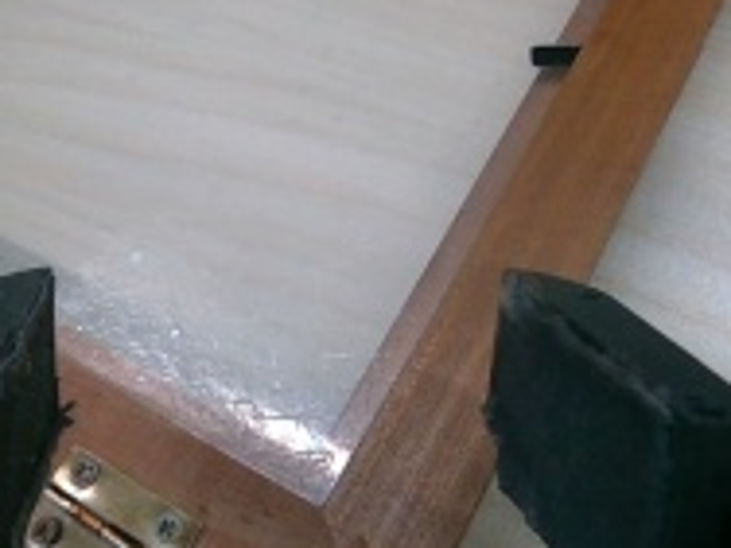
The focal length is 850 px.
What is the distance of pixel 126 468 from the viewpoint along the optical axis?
0.390 feet

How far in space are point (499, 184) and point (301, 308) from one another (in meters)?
0.052

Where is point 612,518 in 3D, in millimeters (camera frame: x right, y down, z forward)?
(21, 21, 78)

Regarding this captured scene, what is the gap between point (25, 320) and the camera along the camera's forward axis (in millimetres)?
82

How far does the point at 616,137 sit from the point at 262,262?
0.075 meters

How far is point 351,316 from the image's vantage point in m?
0.176

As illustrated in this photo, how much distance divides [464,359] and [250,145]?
0.089 meters

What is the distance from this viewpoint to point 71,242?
0.627 feet

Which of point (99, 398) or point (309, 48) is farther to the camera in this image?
point (309, 48)

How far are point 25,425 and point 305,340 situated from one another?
99mm

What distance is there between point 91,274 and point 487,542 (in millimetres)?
101

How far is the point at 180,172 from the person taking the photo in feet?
0.637

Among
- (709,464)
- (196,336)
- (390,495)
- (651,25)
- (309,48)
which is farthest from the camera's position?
(309,48)

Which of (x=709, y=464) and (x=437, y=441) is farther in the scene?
(x=437, y=441)

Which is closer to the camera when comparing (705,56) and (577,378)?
(577,378)

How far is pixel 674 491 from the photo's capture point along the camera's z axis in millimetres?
72

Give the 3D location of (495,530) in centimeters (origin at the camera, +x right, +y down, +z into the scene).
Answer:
(2.3, 4.6, 15.9)

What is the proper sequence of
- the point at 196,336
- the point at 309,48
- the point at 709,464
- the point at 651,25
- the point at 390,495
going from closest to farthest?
the point at 709,464 < the point at 390,495 < the point at 651,25 < the point at 196,336 < the point at 309,48

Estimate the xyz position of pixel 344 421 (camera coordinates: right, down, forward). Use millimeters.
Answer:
(-5, 29, 167)

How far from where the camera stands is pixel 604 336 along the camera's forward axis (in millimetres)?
83

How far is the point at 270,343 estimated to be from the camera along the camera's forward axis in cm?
17.6

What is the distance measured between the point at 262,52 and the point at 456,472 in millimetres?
123

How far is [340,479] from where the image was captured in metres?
0.118
